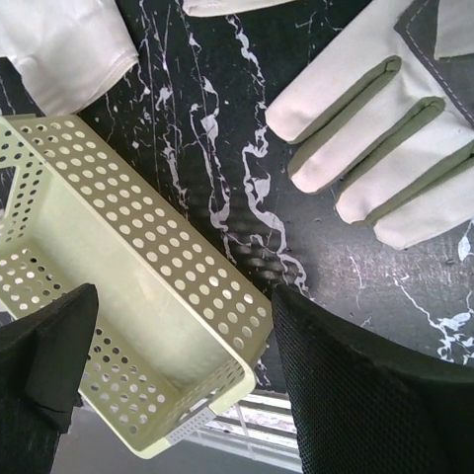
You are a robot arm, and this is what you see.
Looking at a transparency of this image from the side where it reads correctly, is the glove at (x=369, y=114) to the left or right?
right
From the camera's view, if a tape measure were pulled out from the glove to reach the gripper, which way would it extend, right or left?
left
